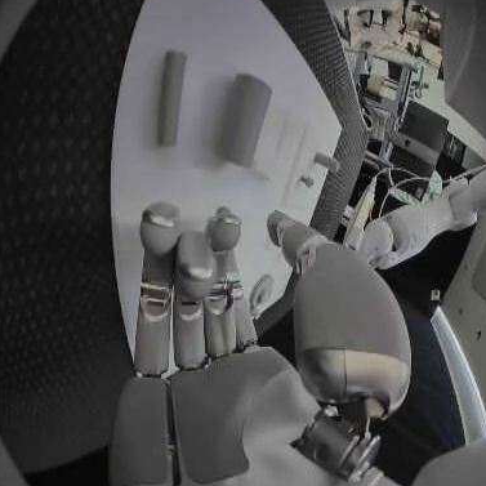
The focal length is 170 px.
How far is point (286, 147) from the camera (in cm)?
21.0
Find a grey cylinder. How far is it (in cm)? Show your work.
Position in the image: (250, 96)
Endpoints: (231, 160), (255, 77)
Apparent size = √((255 − 231)² + (160 − 77)²) = 86 px
Physical size ≈ 5.6 cm
Distance from the camera = focal length × physical size ÷ apparent size = 170 × 5.6 ÷ 86 = 11.1 cm
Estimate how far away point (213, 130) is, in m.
0.131
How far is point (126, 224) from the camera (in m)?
0.110
